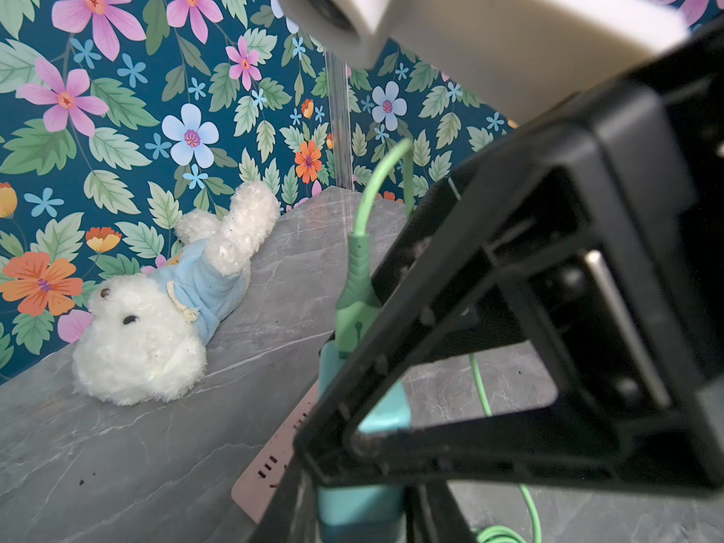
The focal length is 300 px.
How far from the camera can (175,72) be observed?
442 millimetres

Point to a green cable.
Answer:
[361, 225]

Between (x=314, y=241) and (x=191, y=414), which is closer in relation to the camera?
(x=191, y=414)

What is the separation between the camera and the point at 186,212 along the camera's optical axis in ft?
1.669

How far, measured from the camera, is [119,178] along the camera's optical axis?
1.394 ft

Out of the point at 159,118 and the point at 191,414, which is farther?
the point at 159,118

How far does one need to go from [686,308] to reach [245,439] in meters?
0.339

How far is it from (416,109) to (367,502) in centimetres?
65.9

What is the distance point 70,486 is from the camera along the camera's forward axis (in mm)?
277

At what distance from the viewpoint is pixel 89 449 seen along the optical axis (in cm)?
30.1

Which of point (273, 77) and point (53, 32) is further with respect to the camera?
point (273, 77)

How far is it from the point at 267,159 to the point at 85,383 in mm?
444

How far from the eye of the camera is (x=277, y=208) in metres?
0.459

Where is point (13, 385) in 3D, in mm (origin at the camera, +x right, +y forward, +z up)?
(-410, 364, -126)

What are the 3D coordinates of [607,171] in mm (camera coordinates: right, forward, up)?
(35, 43, 13)

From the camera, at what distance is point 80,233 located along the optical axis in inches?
15.99

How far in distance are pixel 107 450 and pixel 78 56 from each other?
0.411 metres

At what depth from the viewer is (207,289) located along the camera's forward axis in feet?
1.123
